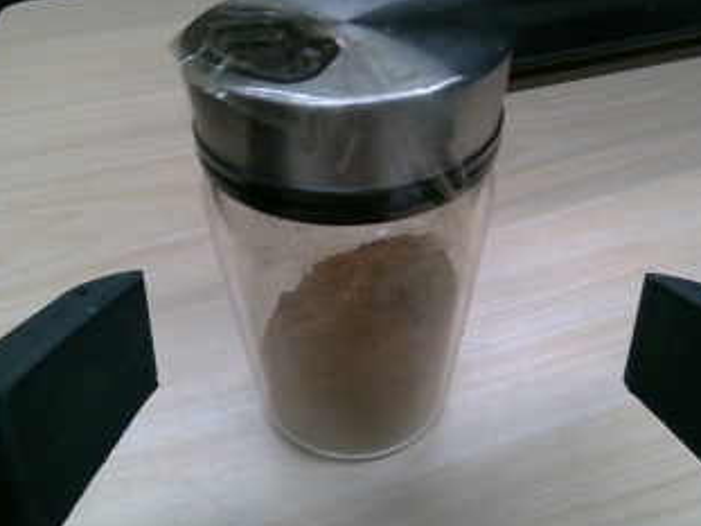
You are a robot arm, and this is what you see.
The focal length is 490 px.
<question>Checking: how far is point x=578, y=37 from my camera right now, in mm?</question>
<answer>It's roughly 367 millimetres from the lens.</answer>
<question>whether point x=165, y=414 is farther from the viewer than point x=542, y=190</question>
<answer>No.</answer>
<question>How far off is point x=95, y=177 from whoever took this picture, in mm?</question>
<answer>Looks like 273 millimetres.</answer>
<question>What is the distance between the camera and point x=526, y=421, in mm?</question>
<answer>161 millimetres from the camera.</answer>
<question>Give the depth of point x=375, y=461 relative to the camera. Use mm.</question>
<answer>The depth is 156 millimetres.</answer>
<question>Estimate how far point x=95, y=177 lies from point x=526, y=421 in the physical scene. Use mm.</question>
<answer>Straight line: 251 millimetres.</answer>
